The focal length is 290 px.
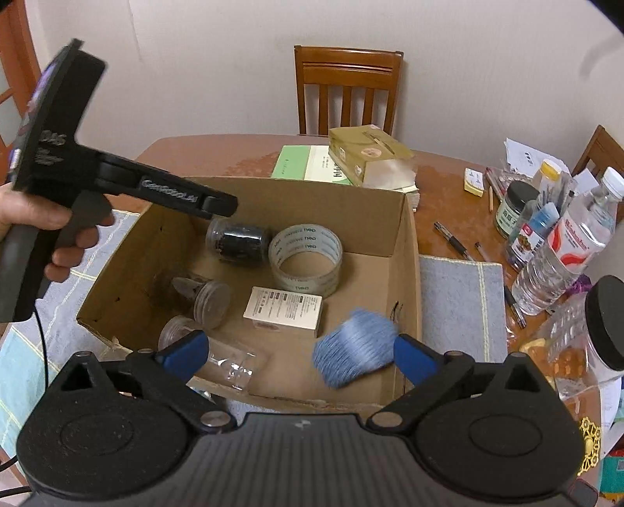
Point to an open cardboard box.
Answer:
(406, 250)

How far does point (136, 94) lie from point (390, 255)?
4.947 feet

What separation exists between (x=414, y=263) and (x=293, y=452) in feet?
0.685

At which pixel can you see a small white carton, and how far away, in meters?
(285, 312), 0.302 meters

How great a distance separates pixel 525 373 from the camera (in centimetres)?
6.7

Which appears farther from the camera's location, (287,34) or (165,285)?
(287,34)

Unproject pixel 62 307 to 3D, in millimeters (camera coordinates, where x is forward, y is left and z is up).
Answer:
(343, 381, -62)

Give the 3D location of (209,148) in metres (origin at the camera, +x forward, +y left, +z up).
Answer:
(0.594, 0.207, 0.268)

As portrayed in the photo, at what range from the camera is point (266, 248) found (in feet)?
1.158

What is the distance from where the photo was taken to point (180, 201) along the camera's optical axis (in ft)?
0.542

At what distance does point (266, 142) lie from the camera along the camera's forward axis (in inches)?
23.18

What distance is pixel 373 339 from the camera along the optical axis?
0.254 m

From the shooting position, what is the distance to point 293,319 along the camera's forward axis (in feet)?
0.976

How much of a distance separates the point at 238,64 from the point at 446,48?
806 millimetres

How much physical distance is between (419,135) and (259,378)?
3.630 ft

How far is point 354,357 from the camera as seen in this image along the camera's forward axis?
253 mm

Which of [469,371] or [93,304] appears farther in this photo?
[93,304]

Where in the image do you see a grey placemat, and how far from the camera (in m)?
(456, 304), 0.317 m

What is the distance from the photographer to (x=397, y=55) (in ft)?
2.468

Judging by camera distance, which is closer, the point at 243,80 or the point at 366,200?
the point at 366,200

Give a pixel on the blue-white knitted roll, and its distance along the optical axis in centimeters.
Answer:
[357, 347], 25.4 centimeters
